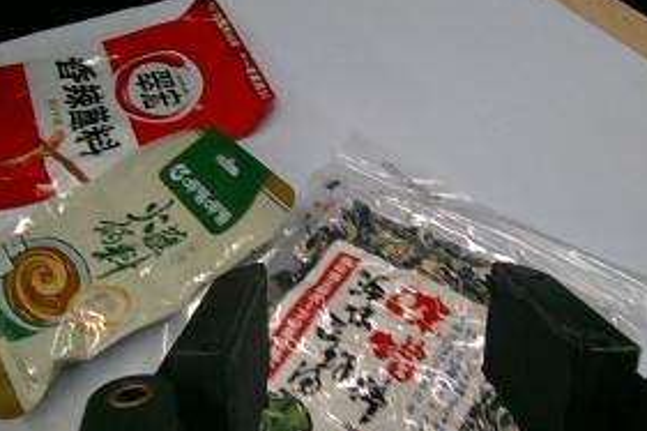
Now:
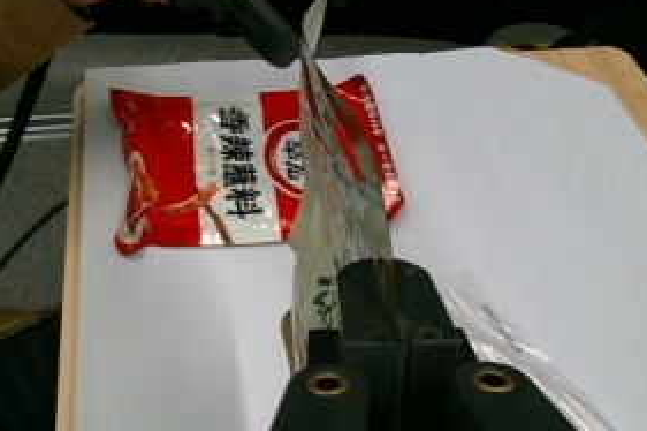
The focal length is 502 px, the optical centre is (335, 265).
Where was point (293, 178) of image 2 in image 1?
[151, 107]
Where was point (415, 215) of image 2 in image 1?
[289, 107]
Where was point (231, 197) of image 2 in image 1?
[81, 138]
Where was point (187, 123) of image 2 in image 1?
[21, 86]
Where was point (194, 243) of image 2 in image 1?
[47, 194]
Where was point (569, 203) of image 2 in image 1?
[459, 53]
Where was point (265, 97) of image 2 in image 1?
[109, 44]
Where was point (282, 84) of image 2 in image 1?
[124, 28]
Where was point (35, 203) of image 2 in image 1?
out of view
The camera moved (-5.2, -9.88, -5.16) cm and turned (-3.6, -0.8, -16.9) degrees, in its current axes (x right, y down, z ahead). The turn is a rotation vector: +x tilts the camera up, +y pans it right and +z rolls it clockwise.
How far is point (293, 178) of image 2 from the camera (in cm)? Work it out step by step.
In image 1: (151, 107)
Lens distortion: small
Without the rotation = (151, 107) rotated by (3.6, 0.8, 16.9) degrees = (214, 26)
Parallax in y = 26 − 178 = -152 px
Pixels from centre = 26 − 265 = -239 px
Depth = (focal length × move down − pixels from centre × move ahead) ÷ parallax = (502 × (-9.88) − (-239) × (-5.16)) ÷ (-152) = (-4959.76 − 1233.24) ÷ (-152) = -6193 ÷ (-152) = 40.7 cm
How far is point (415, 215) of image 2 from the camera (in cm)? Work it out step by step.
In image 1: (289, 107)
Lens distortion: small
Without the rotation = (289, 107) rotated by (3.6, 0.8, 16.9) degrees = (349, 66)
Parallax in y = 66 − 215 = -149 px
Pixels from centre = 66 − 265 = -199 px
Depth = (focal length × move down − pixels from centre × move ahead) ÷ parallax = (502 × (-9.88) − (-199) × (-5.16)) ÷ (-149) = (-4959.76 − 1026.84) ÷ (-149) = -5986.6 ÷ (-149) = 40.2 cm
